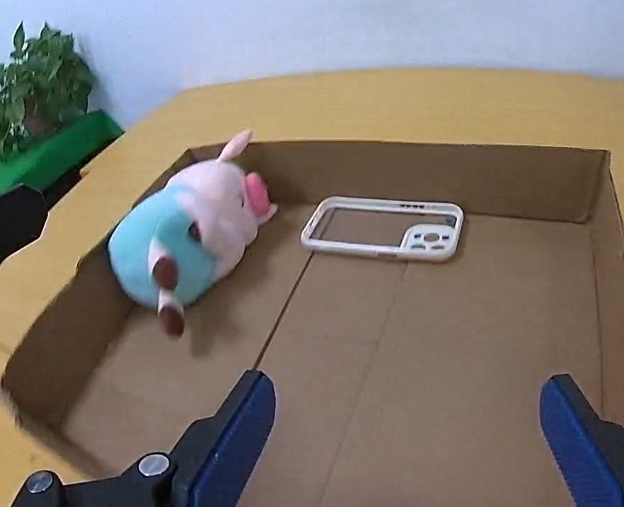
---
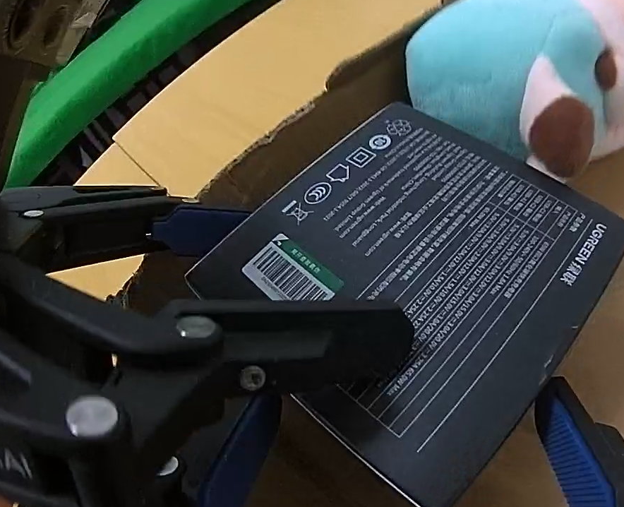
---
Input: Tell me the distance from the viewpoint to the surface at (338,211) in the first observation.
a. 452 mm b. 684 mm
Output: a
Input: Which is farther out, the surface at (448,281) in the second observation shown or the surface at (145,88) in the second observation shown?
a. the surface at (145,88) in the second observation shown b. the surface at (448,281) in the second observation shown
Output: a
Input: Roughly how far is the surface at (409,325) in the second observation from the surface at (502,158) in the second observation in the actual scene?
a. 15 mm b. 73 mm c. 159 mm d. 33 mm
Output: b
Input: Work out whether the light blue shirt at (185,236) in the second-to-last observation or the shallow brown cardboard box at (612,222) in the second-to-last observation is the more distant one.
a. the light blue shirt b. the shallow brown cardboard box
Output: a
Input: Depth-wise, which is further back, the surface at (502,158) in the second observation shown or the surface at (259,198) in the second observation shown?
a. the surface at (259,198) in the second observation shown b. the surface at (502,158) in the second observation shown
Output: a
